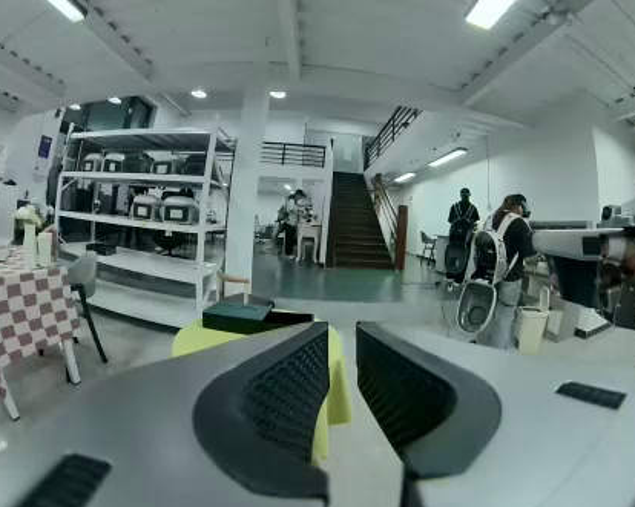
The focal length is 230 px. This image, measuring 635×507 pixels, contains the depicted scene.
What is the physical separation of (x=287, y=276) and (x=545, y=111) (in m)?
4.330

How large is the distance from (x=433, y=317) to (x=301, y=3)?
11.280 feet

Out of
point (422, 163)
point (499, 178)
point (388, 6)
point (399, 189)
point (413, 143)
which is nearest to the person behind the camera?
point (388, 6)

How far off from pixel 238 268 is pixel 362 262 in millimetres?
2695

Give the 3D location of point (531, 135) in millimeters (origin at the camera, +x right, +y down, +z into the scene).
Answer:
(2981, -1539, 2159)

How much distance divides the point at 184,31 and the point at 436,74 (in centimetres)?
266.5

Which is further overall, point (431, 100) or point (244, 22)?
point (431, 100)

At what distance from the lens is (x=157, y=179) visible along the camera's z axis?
5.806ft

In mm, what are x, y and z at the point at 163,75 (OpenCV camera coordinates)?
(-1932, -2002, 2037)

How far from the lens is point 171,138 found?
186.6 cm

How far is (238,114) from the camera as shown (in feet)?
20.572

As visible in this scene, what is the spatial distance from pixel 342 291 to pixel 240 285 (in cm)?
122.5

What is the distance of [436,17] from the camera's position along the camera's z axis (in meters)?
1.088

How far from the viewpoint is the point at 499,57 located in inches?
50.41

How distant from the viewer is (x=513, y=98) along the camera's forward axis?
1.861 meters

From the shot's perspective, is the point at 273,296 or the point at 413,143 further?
the point at 413,143

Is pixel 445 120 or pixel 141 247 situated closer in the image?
pixel 445 120

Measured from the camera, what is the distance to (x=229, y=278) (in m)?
1.775

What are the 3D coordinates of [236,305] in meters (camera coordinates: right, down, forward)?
(-0.340, 0.225, 0.987)

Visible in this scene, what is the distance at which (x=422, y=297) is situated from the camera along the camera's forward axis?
8.905 feet

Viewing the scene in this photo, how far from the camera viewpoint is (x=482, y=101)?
2.057m

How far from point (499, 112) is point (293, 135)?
6396mm

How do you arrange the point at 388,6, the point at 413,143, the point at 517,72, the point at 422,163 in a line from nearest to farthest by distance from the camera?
1. the point at 388,6
2. the point at 517,72
3. the point at 413,143
4. the point at 422,163
